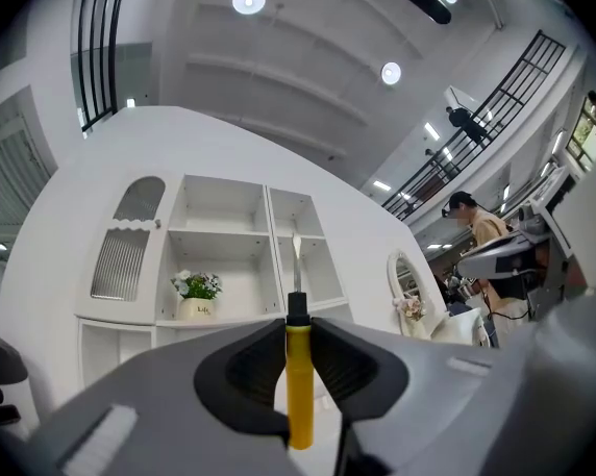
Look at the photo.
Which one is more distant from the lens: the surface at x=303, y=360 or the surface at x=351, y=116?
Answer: The surface at x=351, y=116.
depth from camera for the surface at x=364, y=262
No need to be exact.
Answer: ~1.18 m.
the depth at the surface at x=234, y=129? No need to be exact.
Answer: ~1.54 m.
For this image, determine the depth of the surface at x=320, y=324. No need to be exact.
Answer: ~0.09 m.
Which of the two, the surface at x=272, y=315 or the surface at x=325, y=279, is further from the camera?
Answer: The surface at x=325, y=279.
